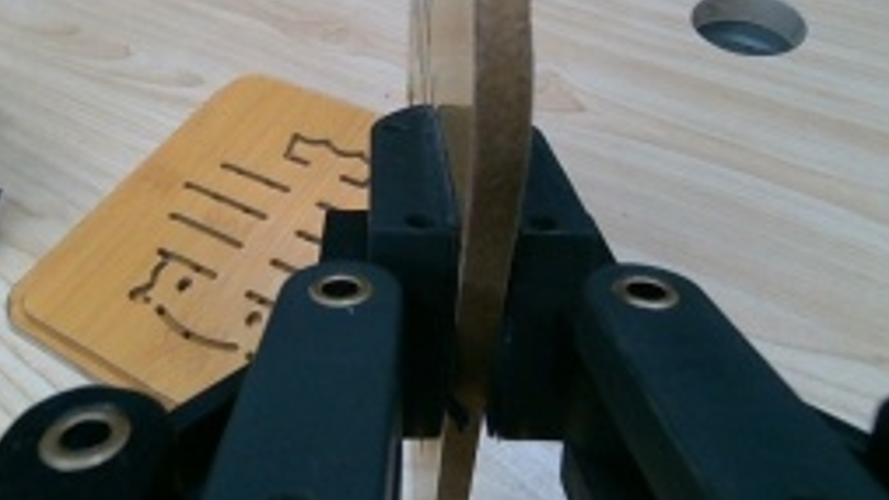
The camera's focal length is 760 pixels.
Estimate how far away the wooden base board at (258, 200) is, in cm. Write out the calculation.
Actual size ~ 14.4 cm
Edges: (82, 368), (356, 108)
Size in the image = sqrt((356 - 82)**2 + (368 - 108)**2) = 378 px
Distance from the camera = focal length * actual size / size in the image = 760 * 14.4 / 378 = 29.0 cm
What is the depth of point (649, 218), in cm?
27.9
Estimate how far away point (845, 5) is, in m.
0.355
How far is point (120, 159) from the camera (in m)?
0.329
